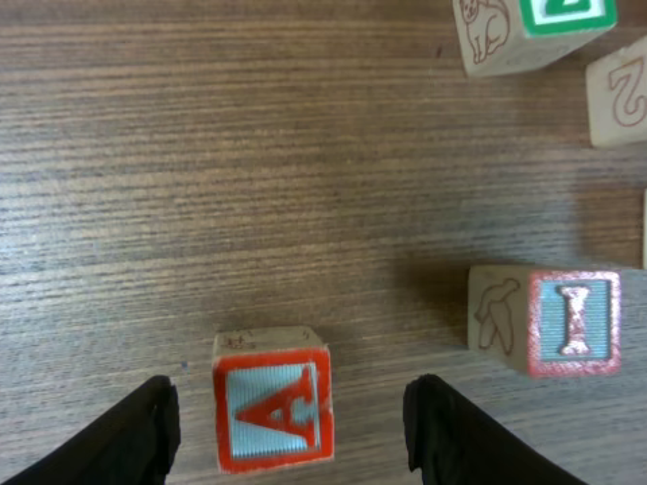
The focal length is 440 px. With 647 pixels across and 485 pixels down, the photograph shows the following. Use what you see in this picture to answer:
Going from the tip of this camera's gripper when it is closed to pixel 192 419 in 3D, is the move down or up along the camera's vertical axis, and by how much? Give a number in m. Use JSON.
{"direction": "down", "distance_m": 0.022}

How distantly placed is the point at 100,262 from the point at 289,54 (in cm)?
8.9

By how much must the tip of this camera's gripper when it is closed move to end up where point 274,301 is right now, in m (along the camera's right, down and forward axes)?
(-0.010, -0.015, 0.046)

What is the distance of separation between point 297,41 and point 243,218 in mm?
61

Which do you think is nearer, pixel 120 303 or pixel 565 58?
pixel 120 303

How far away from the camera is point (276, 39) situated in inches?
5.57

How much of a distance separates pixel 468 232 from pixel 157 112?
110 millimetres

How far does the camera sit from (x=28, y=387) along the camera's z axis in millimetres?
125

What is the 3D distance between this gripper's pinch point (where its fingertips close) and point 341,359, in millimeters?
51

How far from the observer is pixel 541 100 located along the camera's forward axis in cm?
16.0

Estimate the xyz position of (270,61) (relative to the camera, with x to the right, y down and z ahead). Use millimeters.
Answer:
(-17, -59, 141)

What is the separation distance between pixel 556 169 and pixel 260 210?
10.7cm

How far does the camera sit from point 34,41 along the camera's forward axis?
126mm

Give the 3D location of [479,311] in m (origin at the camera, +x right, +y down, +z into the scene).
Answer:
(0.051, 0.023, 0.146)

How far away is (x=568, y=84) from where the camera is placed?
16.2 centimetres

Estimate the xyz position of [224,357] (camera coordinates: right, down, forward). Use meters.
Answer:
(-0.025, 0.029, 0.108)

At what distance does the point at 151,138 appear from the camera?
0.437 feet

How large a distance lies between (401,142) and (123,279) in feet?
0.330

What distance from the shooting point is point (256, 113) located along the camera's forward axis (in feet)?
0.459

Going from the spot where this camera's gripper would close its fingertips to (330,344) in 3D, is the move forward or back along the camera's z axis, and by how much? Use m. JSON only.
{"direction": "forward", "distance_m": 0.049}

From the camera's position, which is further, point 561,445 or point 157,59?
point 561,445

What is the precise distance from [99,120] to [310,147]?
6.6 cm

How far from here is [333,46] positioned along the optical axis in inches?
5.72

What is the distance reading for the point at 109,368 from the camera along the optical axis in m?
0.130

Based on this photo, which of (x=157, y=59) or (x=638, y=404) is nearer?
(x=157, y=59)
